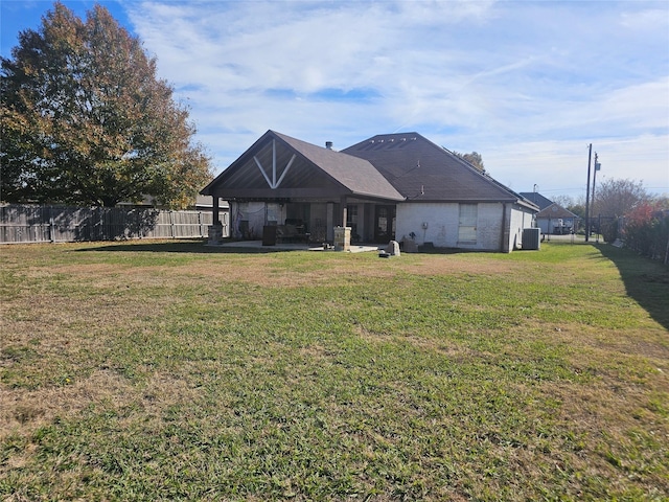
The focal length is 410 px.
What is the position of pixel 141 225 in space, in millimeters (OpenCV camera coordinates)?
(-11311, -1502, 23781)

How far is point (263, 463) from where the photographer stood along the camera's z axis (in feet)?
8.32

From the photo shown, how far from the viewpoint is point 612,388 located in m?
3.66

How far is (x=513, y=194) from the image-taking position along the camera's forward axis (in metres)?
19.2

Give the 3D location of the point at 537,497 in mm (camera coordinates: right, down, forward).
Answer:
(1153, 1396, 2299)

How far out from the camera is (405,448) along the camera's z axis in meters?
2.71

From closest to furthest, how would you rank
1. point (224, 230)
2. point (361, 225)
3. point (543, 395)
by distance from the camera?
point (543, 395) → point (361, 225) → point (224, 230)

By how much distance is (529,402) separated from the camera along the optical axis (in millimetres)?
3375

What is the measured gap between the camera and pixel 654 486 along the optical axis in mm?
2400

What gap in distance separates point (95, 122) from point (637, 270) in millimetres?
24726

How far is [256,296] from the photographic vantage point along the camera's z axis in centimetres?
729

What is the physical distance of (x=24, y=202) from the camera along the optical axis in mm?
21922

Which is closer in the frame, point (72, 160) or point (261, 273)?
point (261, 273)

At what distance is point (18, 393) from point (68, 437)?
104 cm

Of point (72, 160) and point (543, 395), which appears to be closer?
point (543, 395)

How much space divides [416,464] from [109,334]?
161 inches

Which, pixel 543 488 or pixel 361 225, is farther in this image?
pixel 361 225

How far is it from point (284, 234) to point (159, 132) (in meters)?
9.79

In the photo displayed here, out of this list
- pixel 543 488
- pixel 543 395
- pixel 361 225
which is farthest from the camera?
pixel 361 225

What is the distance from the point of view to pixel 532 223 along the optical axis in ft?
87.1

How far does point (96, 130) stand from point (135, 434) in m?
22.0

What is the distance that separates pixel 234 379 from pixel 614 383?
352 centimetres

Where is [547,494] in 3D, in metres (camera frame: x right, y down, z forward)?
(1.22, 1.39, 2.32)
